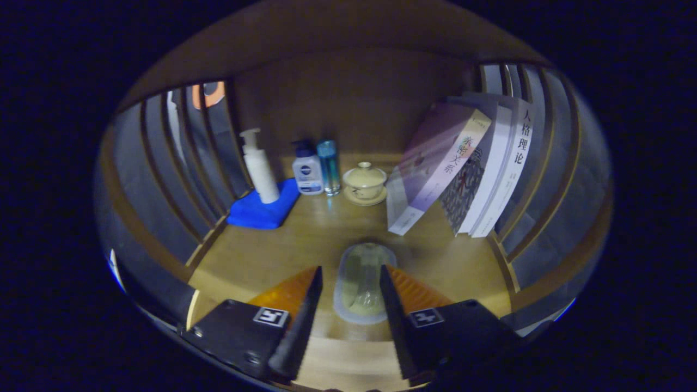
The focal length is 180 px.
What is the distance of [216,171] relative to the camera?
0.280m

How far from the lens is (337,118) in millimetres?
307

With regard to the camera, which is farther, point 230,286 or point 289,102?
point 289,102

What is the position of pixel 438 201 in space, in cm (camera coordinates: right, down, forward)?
(17.9, 0.8, 34.2)

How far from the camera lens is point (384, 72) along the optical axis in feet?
0.756

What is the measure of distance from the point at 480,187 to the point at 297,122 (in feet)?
1.156

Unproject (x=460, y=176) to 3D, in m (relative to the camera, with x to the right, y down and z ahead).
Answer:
(0.178, -0.042, 0.249)

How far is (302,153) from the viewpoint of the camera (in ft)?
1.066

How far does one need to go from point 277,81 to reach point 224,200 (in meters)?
0.313

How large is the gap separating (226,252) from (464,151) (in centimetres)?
41.5

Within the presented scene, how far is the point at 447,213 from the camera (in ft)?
0.987

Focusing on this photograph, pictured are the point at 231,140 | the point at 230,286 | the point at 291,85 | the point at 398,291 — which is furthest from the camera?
the point at 231,140

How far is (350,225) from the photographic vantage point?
1.005 feet

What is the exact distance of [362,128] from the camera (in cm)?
31.6

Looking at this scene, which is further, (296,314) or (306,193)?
(306,193)

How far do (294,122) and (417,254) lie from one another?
36.0 centimetres

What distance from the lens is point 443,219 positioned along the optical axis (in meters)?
0.296

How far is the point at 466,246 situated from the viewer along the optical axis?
9.27 inches

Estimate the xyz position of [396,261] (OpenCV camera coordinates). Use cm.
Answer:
(6.2, 10.4, 23.4)

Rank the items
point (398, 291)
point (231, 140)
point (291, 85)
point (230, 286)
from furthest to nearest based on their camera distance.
point (231, 140) > point (291, 85) > point (230, 286) > point (398, 291)

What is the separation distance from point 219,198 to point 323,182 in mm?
238

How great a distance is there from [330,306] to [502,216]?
0.989 feet

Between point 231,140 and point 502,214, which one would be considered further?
point 231,140
